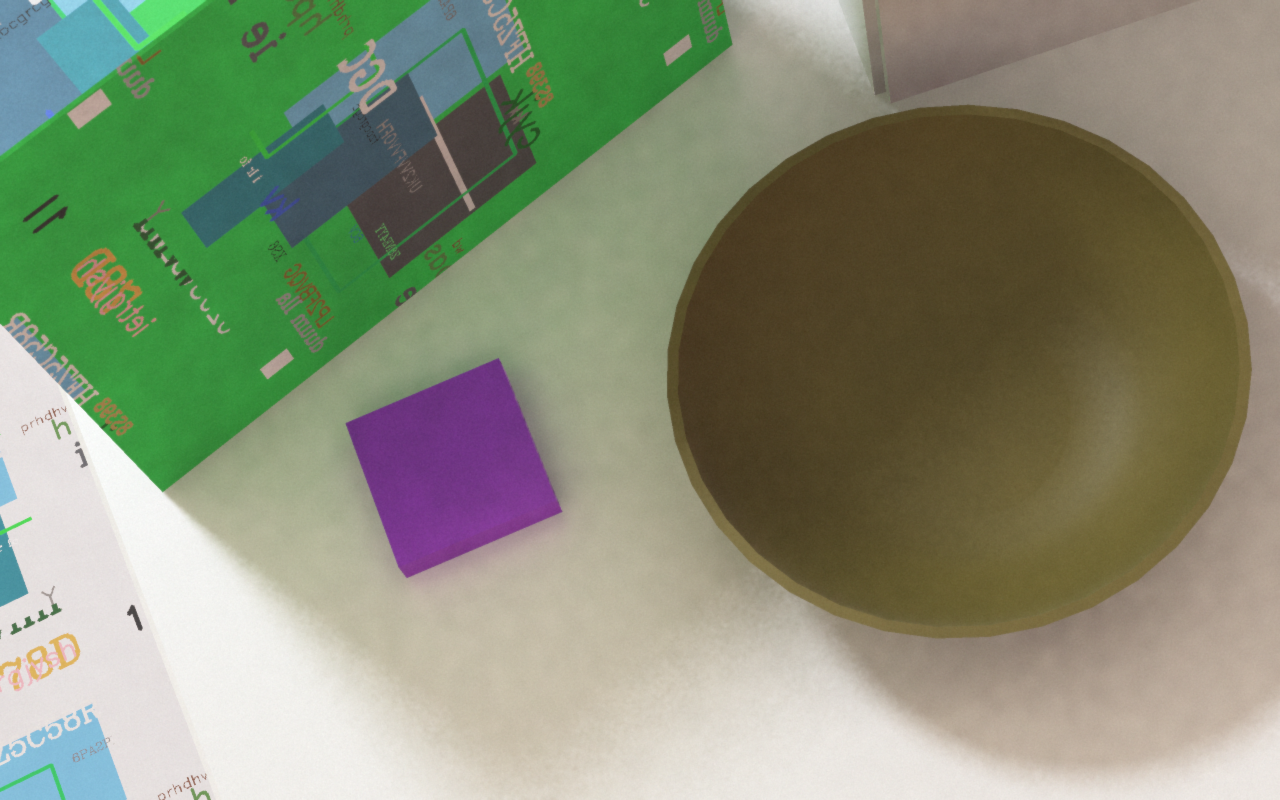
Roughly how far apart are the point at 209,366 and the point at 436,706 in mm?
112

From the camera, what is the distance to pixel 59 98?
552mm

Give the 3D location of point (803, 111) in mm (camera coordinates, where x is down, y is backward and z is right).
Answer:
(-85, -717, 48)

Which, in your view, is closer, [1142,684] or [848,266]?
[1142,684]

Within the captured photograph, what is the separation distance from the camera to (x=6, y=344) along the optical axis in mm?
1666

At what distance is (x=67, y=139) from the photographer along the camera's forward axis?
1.831 ft

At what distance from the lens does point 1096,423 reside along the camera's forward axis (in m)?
0.661

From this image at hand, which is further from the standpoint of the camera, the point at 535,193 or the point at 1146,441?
the point at 535,193

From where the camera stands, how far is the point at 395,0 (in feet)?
1.974

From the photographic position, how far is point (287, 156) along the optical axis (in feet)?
2.034

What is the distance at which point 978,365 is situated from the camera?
67.3 centimetres

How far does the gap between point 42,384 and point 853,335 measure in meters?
1.075

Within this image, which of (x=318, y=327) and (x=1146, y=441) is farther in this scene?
(x=318, y=327)

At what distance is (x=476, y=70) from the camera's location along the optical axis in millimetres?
648

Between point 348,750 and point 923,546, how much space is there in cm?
16.6

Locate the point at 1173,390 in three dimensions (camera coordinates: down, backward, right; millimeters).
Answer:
(-3, -648, 142)

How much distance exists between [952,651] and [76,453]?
1082 millimetres

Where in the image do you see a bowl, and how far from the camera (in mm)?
[959, 371], 673 mm
